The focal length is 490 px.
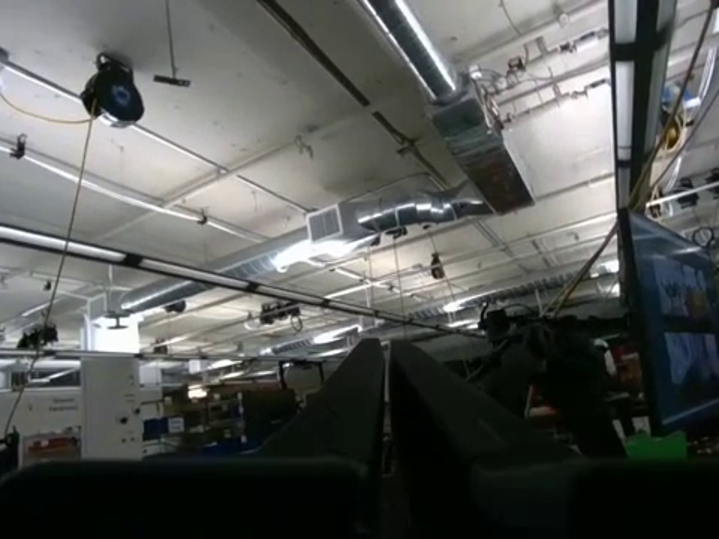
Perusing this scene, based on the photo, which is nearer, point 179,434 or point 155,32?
point 155,32

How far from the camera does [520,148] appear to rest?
3.367 meters

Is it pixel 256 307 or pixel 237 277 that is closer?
pixel 237 277

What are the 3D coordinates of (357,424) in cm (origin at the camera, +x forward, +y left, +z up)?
(6.6, 0.0, -2.1)

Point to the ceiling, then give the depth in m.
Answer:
(288, 168), 3.476 m

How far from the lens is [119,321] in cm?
492.4

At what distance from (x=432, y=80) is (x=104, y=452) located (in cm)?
477.2

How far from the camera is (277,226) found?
4.270m

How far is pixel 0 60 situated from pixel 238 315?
138.95 inches

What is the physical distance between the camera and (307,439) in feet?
0.201

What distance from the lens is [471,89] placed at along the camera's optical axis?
2.561m

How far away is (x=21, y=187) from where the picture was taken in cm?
303.5

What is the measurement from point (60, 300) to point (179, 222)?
72.99 inches

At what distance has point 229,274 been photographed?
4002mm

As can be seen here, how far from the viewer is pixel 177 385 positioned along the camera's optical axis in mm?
5217

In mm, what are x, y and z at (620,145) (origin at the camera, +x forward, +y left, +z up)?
(2333, -1236, 585)

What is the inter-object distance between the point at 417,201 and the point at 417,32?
1.508m

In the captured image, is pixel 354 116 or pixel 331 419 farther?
pixel 354 116
